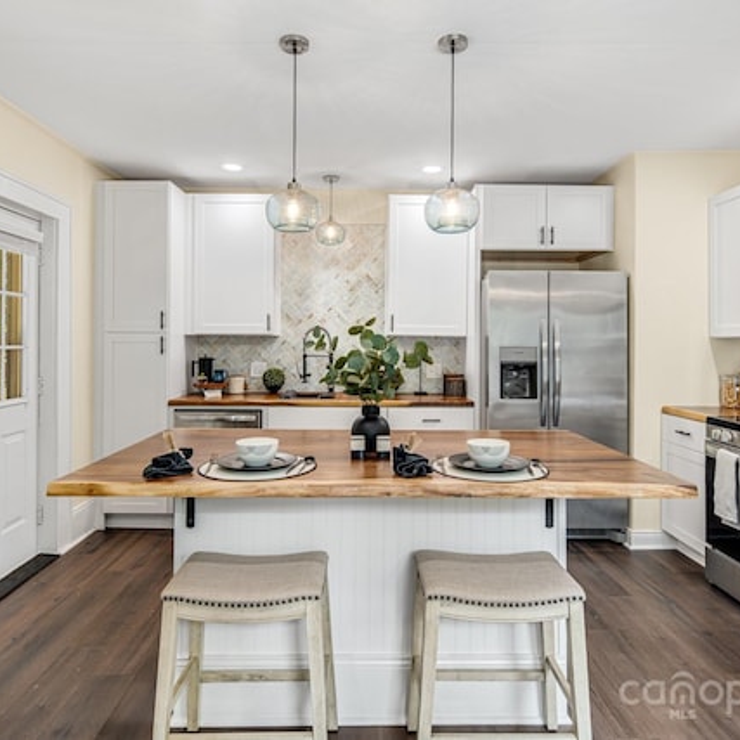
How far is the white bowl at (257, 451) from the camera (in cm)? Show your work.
Opposite edges: (235, 450), (278, 450)
True span ~ 13.0 cm
Apparent span = 278 - 235 = 43 px
Focal length ~ 600 px
Distance from the camera = focal length * true span / apparent span = 600 * 13.0 / 43 = 181.4 cm
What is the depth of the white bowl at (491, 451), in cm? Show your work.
Opposite edges: (467, 452), (510, 452)
True span ~ 13.1 cm
Apparent span = 510 - 467 = 43 px
Distance from the camera = focal length * true span / apparent span = 600 * 13.1 / 43 = 182.8 cm
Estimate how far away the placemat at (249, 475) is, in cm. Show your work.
Opposite edges: (197, 473), (316, 467)
True span ~ 35.5 cm
Apparent span = sqrt((316 - 197)**2 + (473 - 467)**2) = 119 px
Distance from the camera = focal length * true span / apparent span = 600 * 35.5 / 119 = 179.0 cm
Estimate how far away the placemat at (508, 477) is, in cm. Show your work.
Opposite edges: (432, 467), (548, 474)
True span ~ 34.3 cm
Apparent span = sqrt((548 - 432)**2 + (474 - 467)**2) = 116 px
Distance from the camera = focal length * true span / apparent span = 600 * 34.3 / 116 = 177.4 cm
